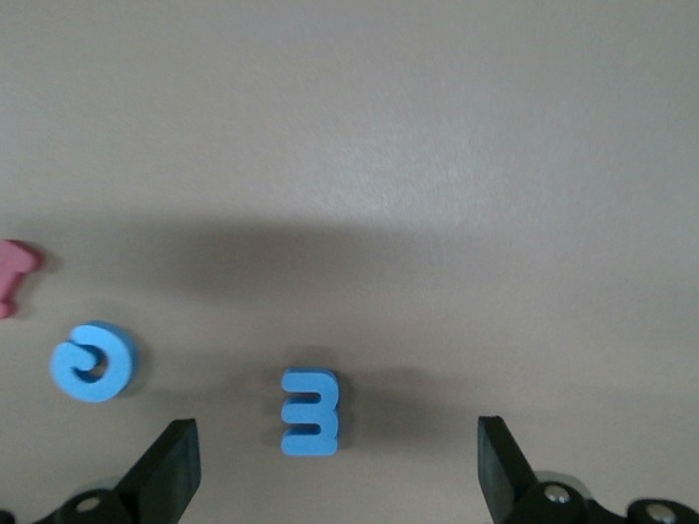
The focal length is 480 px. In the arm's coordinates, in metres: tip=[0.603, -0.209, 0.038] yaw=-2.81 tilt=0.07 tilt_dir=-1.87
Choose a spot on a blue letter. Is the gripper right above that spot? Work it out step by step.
Blue letter: at (312, 437)
Where the gripper would land: (340, 390)
Gap right in the image ≈ -0.013 m
Gap up in the image ≈ -0.019 m
Image right, in the arm's axes = (cos(yaw), sin(yaw)) = (cos(-2.81), sin(-2.81)) = (-0.946, -0.326)
Image up, in the arm's axes = (-sin(yaw), cos(yaw)) = (0.326, -0.946)
Move = gap right × image right + gap up × image up = -0.013 × (-0.946, -0.326) + (-0.019) × (0.326, -0.946) = (0.006, 0.022) m
Goal = tip + move = (0.603, -0.209) + (0.006, 0.022) = (0.609, -0.187) m
Distance to move = √(0.006² + 0.022²) = 0.023 m
Lined up (within 0.02 m)? 0.023 ≥ 0.02, so no
